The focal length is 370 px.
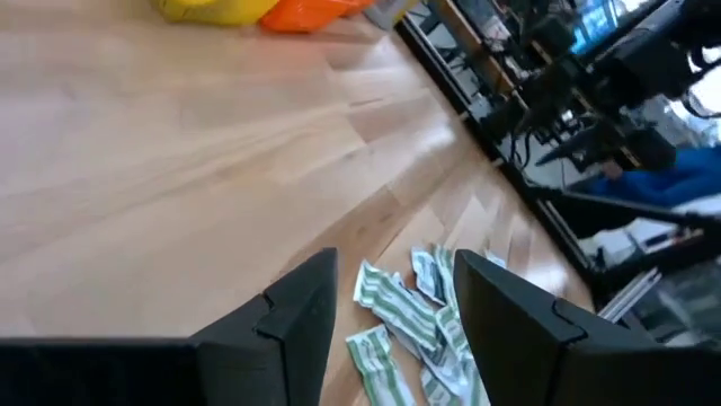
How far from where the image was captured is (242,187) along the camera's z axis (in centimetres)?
23.4

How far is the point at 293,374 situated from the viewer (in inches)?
2.45

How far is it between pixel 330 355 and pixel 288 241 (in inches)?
2.93

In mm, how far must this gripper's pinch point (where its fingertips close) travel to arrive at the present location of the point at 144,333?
118

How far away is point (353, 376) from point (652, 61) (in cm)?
35.4

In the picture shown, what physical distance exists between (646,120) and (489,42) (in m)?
1.49

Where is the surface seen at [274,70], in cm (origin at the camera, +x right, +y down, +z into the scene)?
(-8.0, -12.3, 33.0)

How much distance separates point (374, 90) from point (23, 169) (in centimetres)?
37.7

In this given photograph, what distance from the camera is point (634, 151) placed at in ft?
1.20

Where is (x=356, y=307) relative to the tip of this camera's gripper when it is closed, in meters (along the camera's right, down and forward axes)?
(-0.014, 0.049, 0.138)

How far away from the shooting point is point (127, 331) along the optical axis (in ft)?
0.49

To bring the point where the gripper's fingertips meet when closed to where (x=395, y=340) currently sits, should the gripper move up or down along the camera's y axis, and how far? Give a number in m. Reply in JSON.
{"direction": "down", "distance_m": 0.075}

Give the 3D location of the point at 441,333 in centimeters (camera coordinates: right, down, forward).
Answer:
(6.1, 10.0, 28.6)

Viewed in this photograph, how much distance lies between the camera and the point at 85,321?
142mm

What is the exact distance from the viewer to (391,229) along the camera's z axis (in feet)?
1.08

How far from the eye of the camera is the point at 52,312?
137mm

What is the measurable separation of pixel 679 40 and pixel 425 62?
422 millimetres

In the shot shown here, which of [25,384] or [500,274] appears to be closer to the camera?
[25,384]

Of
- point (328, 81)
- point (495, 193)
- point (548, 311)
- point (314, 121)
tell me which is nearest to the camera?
point (548, 311)

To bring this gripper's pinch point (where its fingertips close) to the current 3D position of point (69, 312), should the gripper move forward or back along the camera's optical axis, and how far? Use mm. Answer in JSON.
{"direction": "forward", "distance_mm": 31}

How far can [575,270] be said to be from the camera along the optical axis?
70.6 cm

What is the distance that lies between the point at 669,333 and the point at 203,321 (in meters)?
2.99

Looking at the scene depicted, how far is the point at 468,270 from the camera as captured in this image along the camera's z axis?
0.294 feet

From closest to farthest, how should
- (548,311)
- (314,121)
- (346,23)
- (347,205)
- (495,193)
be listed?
(548,311), (347,205), (314,121), (346,23), (495,193)

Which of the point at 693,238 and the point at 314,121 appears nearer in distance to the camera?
the point at 314,121

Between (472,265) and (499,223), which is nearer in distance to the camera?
(472,265)

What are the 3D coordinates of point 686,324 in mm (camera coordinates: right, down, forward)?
(2011, 733, 2243)
